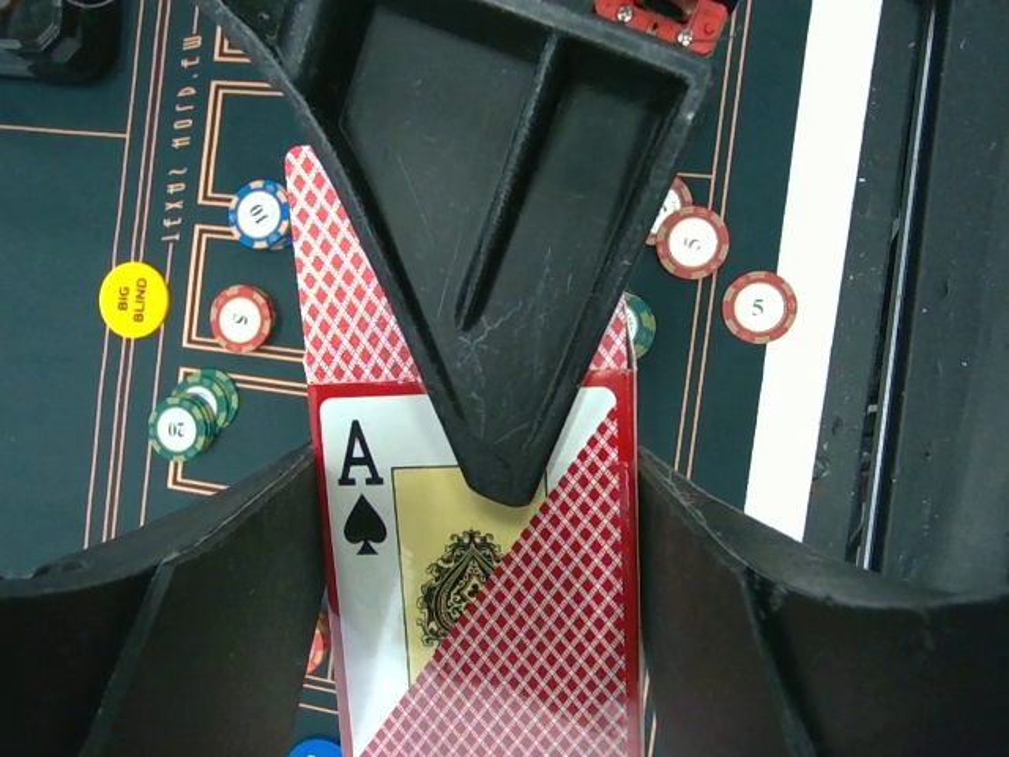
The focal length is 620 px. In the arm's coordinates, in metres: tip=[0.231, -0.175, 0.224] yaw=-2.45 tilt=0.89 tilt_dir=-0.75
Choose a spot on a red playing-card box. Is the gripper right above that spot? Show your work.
Red playing-card box: pixel (492, 647)
Going straight down, the gripper lands at: (480, 456)
Gap right in the image ≈ 0.008 m
Gap up in the image ≈ -0.036 m
Image right, in the arm's axes = (cos(yaw), sin(yaw)) = (cos(-2.45), sin(-2.45)) = (-0.770, -0.638)
Image up, in the arm's axes = (-sin(yaw), cos(yaw)) = (0.638, -0.770)
Move = gap right × image right + gap up × image up = 0.008 × (-0.770, -0.638) + (-0.036) × (0.638, -0.770) = (-0.029, 0.023) m
New position = tip + move = (0.231, -0.175) + (-0.029, 0.023) = (0.202, -0.152) m
Length of the move = √((-0.029)² + 0.023²) = 0.037 m
Lined up (within 0.02 m)? 0.037 ≥ 0.02, so no
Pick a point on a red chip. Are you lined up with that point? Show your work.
Red chip: pixel (759, 303)
Going straight down, the gripper lands at: (480, 456)
Gap right in the image ≈ 0.113 m
Gap up in the image ≈ 0.062 m
Image right, in the arm's axes = (cos(yaw), sin(yaw)) = (cos(-2.45), sin(-2.45)) = (-0.770, -0.638)
Image up, in the arm's axes = (-sin(yaw), cos(yaw)) = (0.638, -0.770)
Move = gap right × image right + gap up × image up = 0.113 × (-0.770, -0.638) + 0.062 × (0.638, -0.770) = (-0.047, -0.120) m
New position = tip + move = (0.231, -0.175) + (-0.047, -0.120) = (0.184, -0.295) m
Length of the move = √((-0.047)² + (-0.120)²) = 0.129 m
Lined up (within 0.02 m)? 0.129 ≥ 0.02, so no
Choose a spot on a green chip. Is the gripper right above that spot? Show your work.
Green chip: pixel (639, 303)
Going straight down, the gripper lands at: (480, 456)
Gap right in the image ≈ 0.047 m
Gap up in the image ≈ 0.062 m
Image right, in the arm's axes = (cos(yaw), sin(yaw)) = (cos(-2.45), sin(-2.45)) = (-0.770, -0.638)
Image up, in the arm's axes = (-sin(yaw), cos(yaw)) = (0.638, -0.770)
Move = gap right × image right + gap up × image up = 0.047 × (-0.770, -0.638) + 0.062 × (0.638, -0.770) = (0.003, -0.078) m
New position = tip + move = (0.231, -0.175) + (0.003, -0.078) = (0.234, -0.253) m
Length of the move = √(0.003² + (-0.078)²) = 0.078 m
Lined up (within 0.02 m)? 0.078 ≥ 0.02, so no
